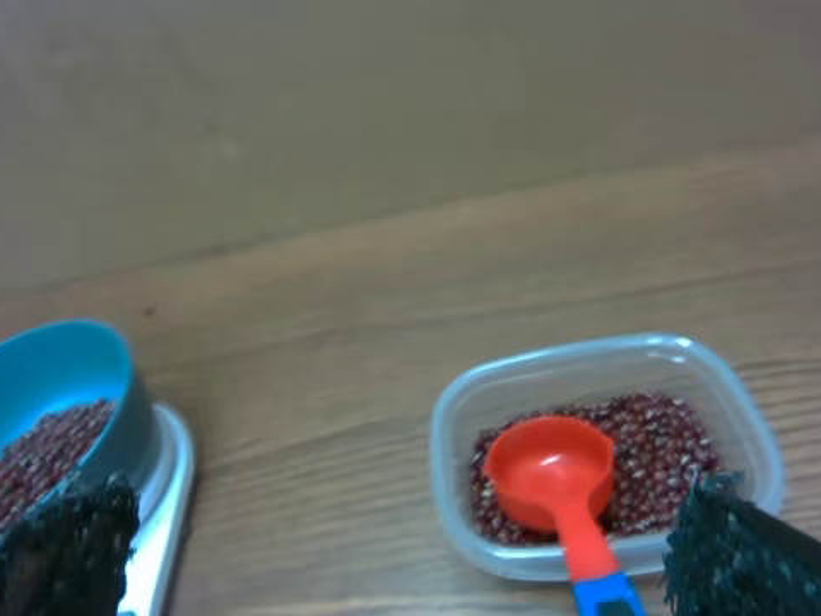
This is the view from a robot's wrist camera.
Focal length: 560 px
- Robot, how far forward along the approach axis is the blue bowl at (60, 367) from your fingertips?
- ~27.7 centimetres
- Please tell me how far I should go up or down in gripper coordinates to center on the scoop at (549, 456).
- down 13.7 centimetres
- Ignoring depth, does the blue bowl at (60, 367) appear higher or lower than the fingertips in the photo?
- higher
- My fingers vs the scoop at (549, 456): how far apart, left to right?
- right 7.7 centimetres
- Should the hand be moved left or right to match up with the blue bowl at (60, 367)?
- left
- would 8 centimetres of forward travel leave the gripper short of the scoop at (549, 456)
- yes
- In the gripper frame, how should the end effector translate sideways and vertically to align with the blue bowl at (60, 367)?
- left 26.0 centimetres, then down 13.9 centimetres
